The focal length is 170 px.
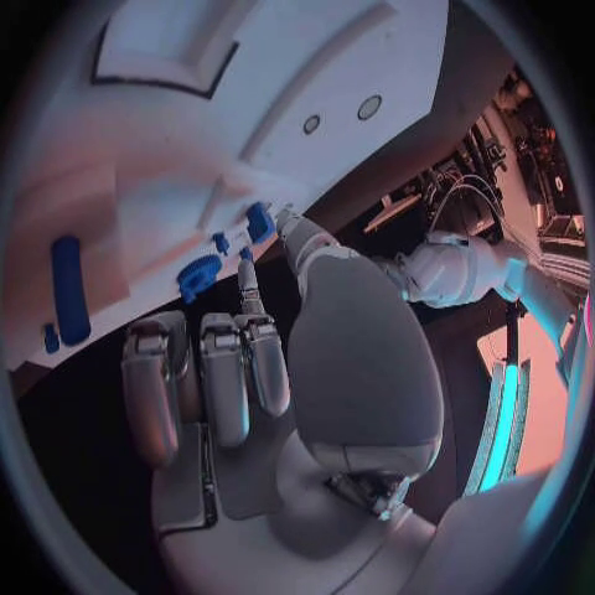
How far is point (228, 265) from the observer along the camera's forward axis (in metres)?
0.272

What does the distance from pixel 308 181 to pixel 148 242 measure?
155 millimetres

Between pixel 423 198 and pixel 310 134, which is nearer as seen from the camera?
pixel 310 134

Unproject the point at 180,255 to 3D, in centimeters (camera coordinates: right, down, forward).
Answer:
(-11.5, -3.4, 14.5)

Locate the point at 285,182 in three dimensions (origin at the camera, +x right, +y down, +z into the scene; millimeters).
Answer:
(-7, -85, 141)

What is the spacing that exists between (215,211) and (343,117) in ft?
0.371

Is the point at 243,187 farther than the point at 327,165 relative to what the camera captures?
No

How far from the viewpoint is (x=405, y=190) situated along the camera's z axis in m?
1.148

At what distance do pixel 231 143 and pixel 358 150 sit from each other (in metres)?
0.141

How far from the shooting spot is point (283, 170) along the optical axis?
0.121 meters

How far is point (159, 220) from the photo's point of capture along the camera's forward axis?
0.280ft

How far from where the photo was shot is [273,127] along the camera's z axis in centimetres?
7.7

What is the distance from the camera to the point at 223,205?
4.57 inches

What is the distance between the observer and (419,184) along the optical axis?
1036 mm

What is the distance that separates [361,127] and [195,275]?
8.85 inches

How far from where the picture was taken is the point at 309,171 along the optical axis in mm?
144

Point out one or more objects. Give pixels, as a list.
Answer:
- long blue bar (70, 289)

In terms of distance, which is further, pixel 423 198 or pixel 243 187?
pixel 423 198
